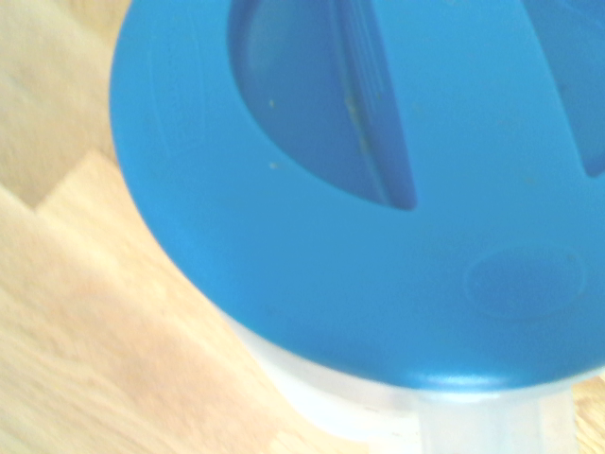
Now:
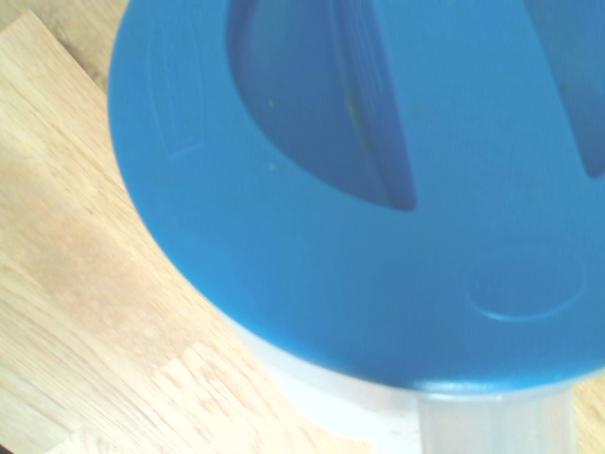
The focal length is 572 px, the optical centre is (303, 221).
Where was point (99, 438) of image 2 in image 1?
out of view
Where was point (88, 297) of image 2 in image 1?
[169, 399]
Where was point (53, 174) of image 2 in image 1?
[126, 282]
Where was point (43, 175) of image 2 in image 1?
[117, 284]
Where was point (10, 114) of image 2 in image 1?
[85, 235]
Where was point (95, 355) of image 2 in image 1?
out of view
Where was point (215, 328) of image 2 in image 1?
[294, 413]
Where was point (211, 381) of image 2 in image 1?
out of view
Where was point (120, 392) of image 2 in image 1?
out of view
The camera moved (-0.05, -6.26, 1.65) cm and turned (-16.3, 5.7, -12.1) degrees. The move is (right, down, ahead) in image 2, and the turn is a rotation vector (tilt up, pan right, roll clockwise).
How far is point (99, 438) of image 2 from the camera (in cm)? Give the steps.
In image 1: out of view, so can't triangulate
Depth ~ 39.3 cm
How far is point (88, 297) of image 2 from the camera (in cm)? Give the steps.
In image 1: (169, 399)
Lens distortion: small
Corrected for the turn = (169, 399) rotated by (16.3, -5.7, 12.1) degrees = (97, 197)
Shift in y = 197 - 297 = -100 px
Pixels from centre = 197 - 221 = -24 px
Depth = (focal length * move down - pixels from centre * move ahead) / shift = (572 * (-6.26) - (-24) * 1.65) / (-100) = (-3580.72 - (-39.6)) / (-100) = -3541.12 / (-100) = 35.4 cm
